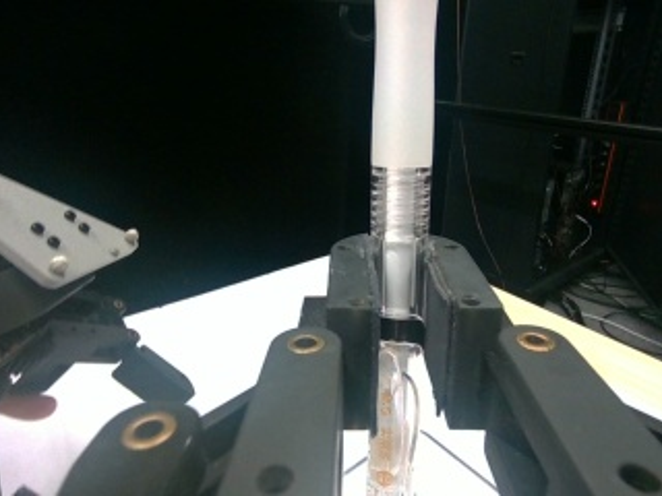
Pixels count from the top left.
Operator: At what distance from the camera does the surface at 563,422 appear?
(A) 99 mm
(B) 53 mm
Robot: (B)
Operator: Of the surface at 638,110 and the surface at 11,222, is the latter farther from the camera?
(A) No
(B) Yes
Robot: (A)
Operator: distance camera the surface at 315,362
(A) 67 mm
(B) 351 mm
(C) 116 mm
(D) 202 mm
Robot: (A)
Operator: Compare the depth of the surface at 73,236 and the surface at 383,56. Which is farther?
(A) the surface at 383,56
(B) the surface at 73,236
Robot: (B)
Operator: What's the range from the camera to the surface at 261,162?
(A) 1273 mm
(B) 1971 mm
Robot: (A)
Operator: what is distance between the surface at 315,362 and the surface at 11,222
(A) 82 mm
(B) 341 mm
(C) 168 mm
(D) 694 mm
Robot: (C)
